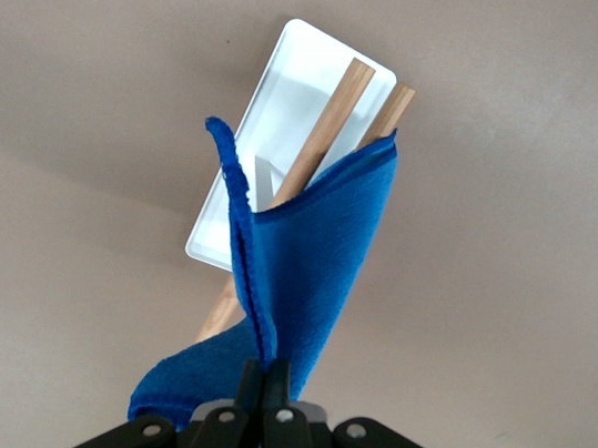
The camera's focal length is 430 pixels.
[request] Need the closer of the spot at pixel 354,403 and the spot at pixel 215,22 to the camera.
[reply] the spot at pixel 215,22
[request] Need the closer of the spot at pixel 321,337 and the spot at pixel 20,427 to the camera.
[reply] the spot at pixel 321,337
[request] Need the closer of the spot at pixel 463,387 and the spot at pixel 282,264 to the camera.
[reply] the spot at pixel 282,264
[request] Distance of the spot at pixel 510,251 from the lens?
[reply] 49.0 centimeters
